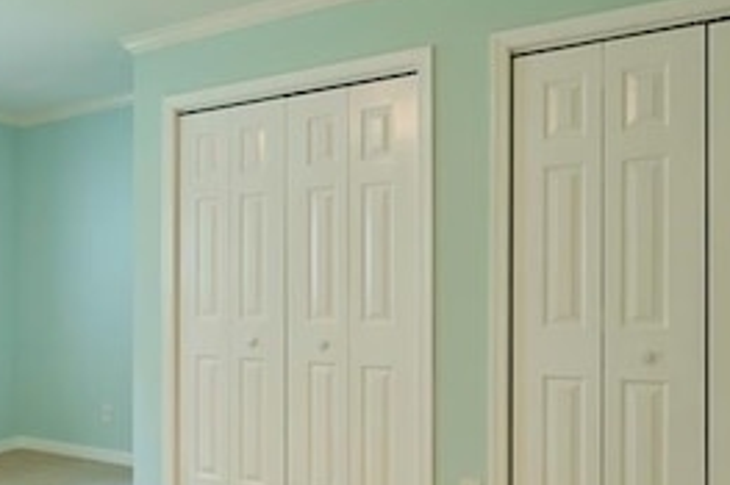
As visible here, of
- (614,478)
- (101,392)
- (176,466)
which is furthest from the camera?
(101,392)

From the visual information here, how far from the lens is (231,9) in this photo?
12.1 feet

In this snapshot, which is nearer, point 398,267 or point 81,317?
point 398,267

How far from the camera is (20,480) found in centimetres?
430

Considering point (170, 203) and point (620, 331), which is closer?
point (620, 331)

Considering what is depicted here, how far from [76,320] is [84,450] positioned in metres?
0.95

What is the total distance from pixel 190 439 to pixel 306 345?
0.87 m

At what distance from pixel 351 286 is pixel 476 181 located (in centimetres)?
71

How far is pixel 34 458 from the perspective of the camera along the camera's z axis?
492 cm

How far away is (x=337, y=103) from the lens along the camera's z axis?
3596 millimetres

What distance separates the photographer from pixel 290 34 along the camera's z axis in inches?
145

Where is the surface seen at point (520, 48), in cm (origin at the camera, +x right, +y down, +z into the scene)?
(57, -76, 329)

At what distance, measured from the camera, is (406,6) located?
3459 millimetres

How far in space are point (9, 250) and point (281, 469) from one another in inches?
122

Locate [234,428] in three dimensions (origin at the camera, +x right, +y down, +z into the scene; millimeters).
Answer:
(-669, 941, 3698)

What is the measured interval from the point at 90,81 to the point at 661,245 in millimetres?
3451

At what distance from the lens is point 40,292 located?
532 cm

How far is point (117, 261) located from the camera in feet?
16.6

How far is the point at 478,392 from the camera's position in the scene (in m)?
3.19

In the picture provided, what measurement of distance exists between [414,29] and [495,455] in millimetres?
1813

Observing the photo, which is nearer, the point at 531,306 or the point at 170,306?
the point at 531,306

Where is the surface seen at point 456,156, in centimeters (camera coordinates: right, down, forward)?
(34, -34, 331)

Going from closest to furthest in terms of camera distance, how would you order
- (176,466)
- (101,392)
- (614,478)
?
(614,478), (176,466), (101,392)
